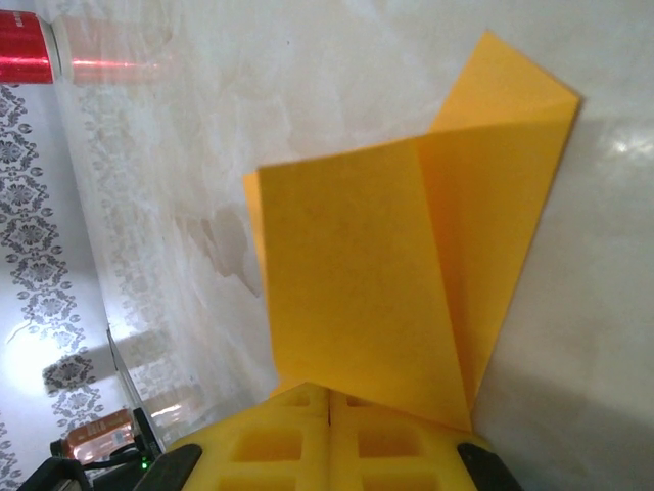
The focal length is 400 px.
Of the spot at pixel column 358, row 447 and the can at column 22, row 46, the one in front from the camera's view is the spot at pixel column 358, row 447.
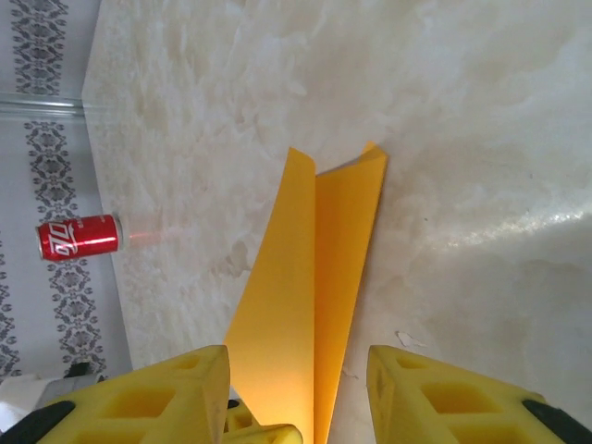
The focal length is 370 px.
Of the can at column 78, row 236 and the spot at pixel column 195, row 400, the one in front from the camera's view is the spot at pixel column 195, row 400.
